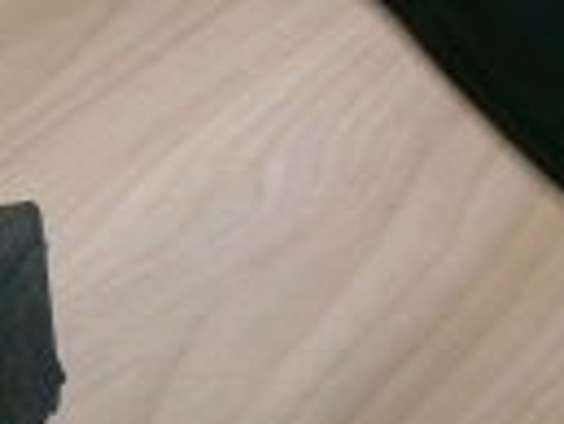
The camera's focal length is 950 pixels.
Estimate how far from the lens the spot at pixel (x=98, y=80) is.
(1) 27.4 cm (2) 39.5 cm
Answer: 1
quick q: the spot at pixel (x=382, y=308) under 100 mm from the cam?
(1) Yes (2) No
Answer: 2
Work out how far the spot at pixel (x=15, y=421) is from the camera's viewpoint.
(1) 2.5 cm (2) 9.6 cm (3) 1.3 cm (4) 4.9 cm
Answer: 2
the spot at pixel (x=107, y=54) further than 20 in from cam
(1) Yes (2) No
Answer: 2
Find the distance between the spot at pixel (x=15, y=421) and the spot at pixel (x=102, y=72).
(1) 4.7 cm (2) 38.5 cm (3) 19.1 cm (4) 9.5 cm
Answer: 3
